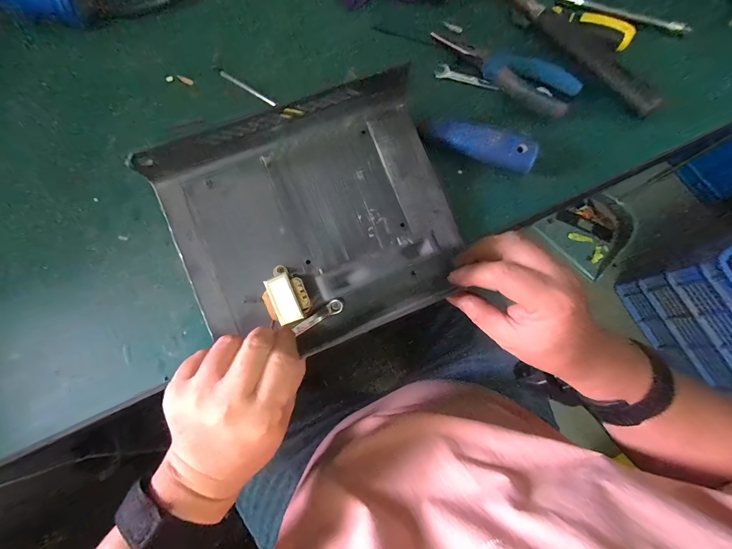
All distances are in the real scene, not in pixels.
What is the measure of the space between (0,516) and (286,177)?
0.91 m

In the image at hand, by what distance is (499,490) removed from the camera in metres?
0.23

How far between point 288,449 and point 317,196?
0.39m

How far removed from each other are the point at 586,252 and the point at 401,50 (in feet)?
3.65

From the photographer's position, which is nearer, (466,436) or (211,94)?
(466,436)

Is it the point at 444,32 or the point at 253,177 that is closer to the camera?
the point at 253,177

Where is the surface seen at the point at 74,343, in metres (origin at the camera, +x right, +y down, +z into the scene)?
(-0.252, 0.060, 0.278)

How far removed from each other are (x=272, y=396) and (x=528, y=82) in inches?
14.59

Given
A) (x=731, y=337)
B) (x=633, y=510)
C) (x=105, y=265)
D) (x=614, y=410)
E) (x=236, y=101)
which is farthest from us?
(x=731, y=337)

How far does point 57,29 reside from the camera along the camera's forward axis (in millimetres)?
337

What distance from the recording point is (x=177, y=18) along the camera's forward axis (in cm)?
34.3

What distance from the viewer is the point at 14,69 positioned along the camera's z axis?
335 mm

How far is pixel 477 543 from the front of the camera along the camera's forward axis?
0.20 m

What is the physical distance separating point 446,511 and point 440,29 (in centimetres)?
45.1

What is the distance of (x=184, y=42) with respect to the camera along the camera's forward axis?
0.34 m

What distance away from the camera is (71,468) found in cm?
74.8

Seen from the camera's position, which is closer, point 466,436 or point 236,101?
point 466,436

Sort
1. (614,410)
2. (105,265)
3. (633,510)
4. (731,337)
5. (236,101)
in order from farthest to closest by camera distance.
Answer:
(731,337)
(236,101)
(105,265)
(614,410)
(633,510)

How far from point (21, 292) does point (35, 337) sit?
0.04 m

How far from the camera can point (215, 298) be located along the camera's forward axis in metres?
0.26

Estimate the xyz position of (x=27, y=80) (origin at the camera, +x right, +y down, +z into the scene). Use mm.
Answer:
(-351, -201, 333)

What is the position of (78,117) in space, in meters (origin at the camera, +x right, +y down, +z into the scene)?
(-0.292, -0.160, 0.327)

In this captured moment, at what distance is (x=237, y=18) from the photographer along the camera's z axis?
0.34 meters
